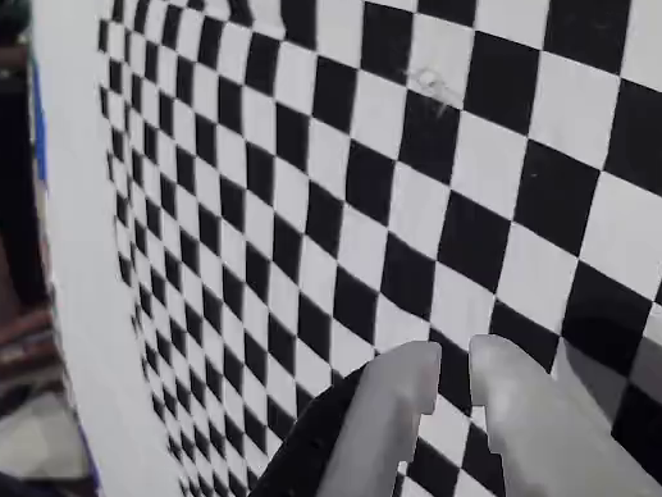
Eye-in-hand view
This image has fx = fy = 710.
In terms of distance to the camera, between the spot at (319, 86) and the spot at (658, 94) the larger belongs to the spot at (319, 86).
In terms of distance to the camera, between the spot at (197, 347) and the spot at (324, 317) the larger belongs to the spot at (197, 347).
In terms of distance to the camera, between the spot at (117, 39) and the spot at (149, 493) the larger belongs to the spot at (149, 493).
Along the camera's viewing axis, the spot at (138, 383) is 460 millimeters out.
Measured point to point, the spot at (138, 383) and the spot at (658, 94) are 412 millimeters apart.
The estimated distance from the spot at (117, 39) to the spot at (197, 347) is 171 millimeters.
